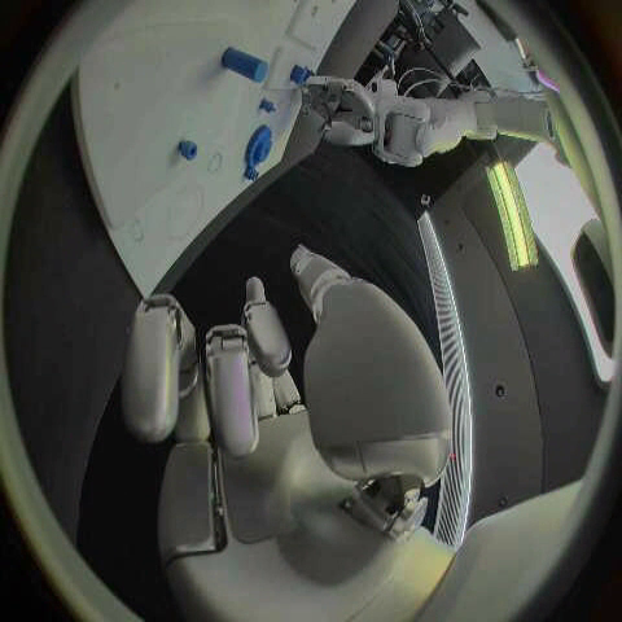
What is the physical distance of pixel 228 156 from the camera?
0.620 ft

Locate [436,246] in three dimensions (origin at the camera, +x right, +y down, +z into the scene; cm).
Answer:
(153.6, -61.2, 167.5)

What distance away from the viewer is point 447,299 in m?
1.298

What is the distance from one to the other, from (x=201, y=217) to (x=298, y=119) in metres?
0.295

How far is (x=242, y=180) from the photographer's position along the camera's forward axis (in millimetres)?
271

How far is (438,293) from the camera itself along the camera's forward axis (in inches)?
55.58

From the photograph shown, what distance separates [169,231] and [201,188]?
6.0cm

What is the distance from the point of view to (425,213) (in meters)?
2.063

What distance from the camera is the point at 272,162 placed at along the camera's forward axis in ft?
1.125

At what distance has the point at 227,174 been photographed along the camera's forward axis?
21.4 centimetres

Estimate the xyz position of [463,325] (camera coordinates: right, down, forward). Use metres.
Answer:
(1.277, 0.095, 1.076)

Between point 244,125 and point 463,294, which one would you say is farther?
point 463,294

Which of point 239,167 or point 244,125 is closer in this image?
point 244,125

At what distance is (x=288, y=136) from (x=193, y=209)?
0.277 metres

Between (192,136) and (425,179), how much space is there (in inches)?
115.35

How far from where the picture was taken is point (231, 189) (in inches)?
9.89

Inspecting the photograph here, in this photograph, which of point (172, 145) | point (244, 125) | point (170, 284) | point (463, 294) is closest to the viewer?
point (172, 145)

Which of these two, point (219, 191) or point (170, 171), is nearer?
point (170, 171)

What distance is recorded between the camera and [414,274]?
1422 millimetres

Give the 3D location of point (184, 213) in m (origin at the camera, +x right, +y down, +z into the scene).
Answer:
(-0.150, -0.097, 0.171)

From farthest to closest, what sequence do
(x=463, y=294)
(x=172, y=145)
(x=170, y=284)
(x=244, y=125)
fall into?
1. (x=463, y=294)
2. (x=170, y=284)
3. (x=244, y=125)
4. (x=172, y=145)

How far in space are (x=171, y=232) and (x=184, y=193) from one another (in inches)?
1.65

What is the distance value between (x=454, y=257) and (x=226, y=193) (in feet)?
6.787
